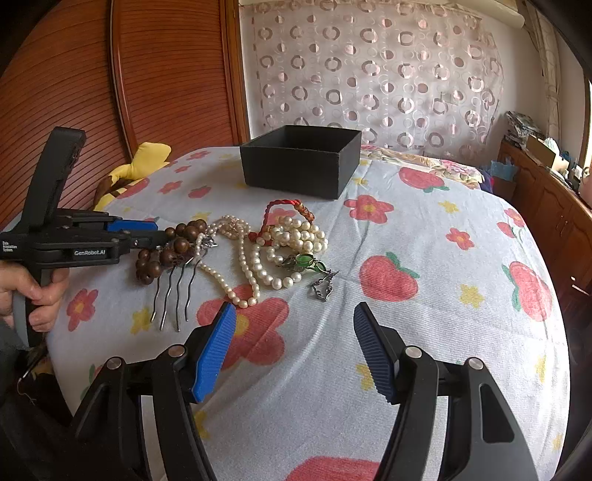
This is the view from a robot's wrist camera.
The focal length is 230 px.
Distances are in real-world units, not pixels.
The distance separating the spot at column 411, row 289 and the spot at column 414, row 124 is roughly 79.6 inches.
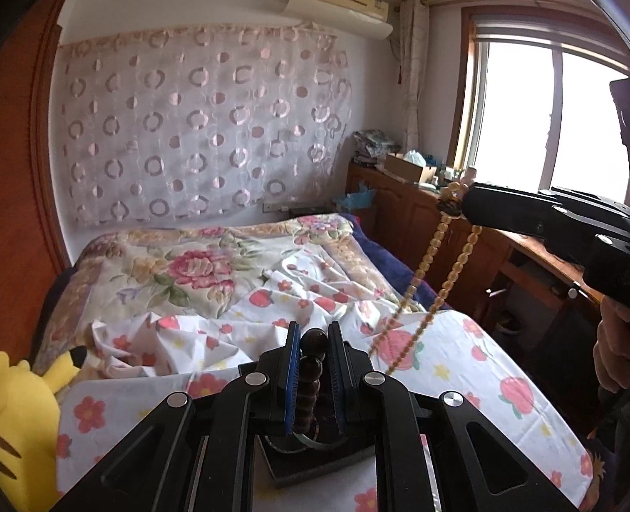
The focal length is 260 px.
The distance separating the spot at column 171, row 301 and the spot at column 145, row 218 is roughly 50.0 inches.
